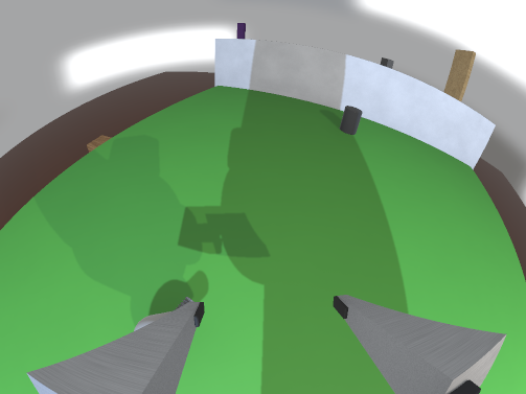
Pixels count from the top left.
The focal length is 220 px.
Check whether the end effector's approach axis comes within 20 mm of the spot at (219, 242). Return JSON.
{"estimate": false}
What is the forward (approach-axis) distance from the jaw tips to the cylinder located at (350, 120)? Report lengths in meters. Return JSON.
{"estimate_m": 0.236}
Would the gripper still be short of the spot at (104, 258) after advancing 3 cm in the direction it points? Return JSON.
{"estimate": true}
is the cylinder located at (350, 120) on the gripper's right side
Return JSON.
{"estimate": true}
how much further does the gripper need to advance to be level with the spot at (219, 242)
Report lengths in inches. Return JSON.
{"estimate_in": 3.2}
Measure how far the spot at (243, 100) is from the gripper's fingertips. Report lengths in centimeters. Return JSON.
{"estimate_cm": 43.9}
